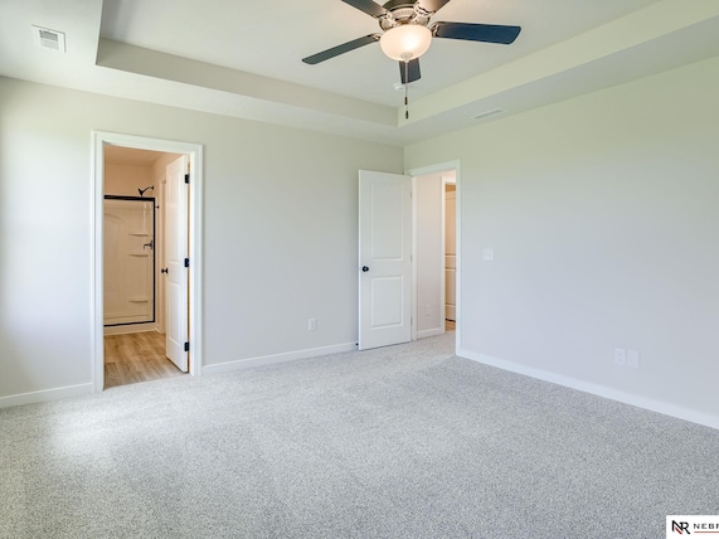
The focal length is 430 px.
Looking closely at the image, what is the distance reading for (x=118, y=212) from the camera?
19.8 feet

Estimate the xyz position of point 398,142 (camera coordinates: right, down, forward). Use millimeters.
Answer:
(466, -1517, 5144)

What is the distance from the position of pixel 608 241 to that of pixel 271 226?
9.82 feet

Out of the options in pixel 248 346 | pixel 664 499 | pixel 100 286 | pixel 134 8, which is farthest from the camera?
pixel 248 346

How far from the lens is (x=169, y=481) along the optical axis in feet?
7.04

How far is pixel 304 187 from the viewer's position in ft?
14.8

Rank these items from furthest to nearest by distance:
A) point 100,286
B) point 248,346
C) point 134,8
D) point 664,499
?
1. point 248,346
2. point 100,286
3. point 134,8
4. point 664,499

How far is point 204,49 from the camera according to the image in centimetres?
308

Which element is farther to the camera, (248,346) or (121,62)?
(248,346)

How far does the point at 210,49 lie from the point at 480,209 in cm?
284

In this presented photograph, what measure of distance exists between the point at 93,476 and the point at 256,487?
2.83ft

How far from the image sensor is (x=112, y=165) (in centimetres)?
588

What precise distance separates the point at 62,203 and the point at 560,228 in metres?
4.07

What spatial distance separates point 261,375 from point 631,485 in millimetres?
2883

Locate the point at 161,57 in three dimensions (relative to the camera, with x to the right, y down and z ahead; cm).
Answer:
(-146, -156, 313)

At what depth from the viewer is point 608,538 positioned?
1.75m

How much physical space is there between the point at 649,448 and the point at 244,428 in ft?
8.08

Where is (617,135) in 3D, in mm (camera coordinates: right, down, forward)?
(1980, -1029, 3314)

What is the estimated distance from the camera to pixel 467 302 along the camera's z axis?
4575mm

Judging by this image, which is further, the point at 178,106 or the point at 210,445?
the point at 178,106

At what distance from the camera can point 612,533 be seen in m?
1.78

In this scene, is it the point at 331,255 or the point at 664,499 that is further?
the point at 331,255

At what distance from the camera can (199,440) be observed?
2.62m
